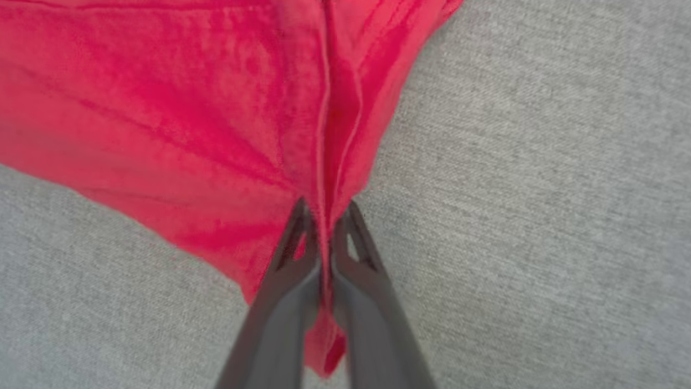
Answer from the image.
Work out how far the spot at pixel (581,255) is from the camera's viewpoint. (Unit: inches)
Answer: 5.3 in
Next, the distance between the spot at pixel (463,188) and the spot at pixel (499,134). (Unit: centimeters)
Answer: 2.1 cm
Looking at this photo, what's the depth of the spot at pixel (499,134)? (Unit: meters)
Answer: 0.135 m
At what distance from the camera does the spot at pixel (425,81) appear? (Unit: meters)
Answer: 0.136 m
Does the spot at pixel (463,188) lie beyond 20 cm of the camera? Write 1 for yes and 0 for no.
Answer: 0
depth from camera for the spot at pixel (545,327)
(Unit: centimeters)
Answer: 13.7 cm
